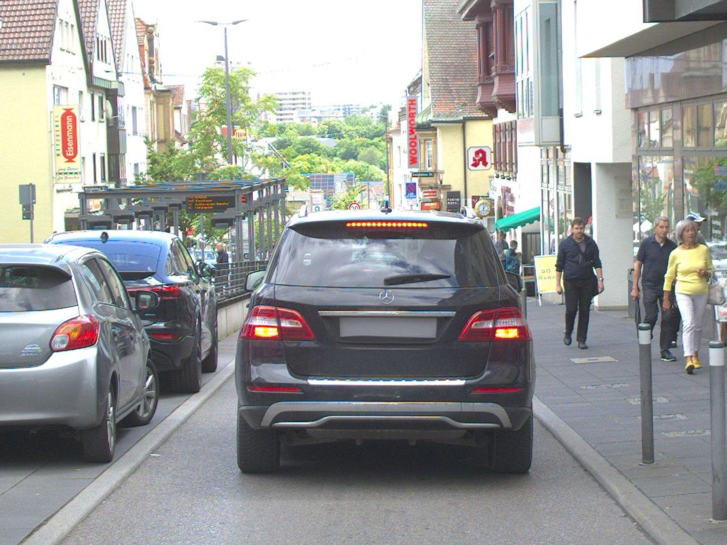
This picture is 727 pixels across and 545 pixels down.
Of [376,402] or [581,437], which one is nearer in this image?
[376,402]

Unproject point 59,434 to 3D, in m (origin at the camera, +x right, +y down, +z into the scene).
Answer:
(-2.05, 1.08, 11.91)

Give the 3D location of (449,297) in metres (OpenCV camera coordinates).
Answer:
(0.52, 0.15, 10.63)

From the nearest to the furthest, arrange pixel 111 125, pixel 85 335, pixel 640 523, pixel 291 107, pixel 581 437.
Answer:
1. pixel 640 523
2. pixel 85 335
3. pixel 581 437
4. pixel 291 107
5. pixel 111 125

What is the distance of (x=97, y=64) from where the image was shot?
75.8 metres

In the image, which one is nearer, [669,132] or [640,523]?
[640,523]

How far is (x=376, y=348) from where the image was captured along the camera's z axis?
1058 centimetres

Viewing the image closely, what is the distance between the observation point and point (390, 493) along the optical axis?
10918 millimetres

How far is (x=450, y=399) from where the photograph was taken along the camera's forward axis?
10.5 m

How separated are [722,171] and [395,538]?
1680cm

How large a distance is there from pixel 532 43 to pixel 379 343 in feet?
109

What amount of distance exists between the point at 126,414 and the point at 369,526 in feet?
10.4

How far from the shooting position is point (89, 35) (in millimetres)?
74230

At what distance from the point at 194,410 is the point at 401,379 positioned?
5579mm

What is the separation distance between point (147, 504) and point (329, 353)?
1.39m

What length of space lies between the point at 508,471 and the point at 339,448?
3.66ft

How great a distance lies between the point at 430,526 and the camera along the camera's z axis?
31.4 ft

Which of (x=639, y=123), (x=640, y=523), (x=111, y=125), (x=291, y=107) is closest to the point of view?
(x=640, y=523)

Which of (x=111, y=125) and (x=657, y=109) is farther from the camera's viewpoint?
(x=111, y=125)

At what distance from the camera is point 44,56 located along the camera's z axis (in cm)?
6673

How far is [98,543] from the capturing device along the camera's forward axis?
9.00 meters

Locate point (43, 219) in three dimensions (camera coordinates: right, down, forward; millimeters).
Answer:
(-12206, -2003, 67414)

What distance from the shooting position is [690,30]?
876 inches
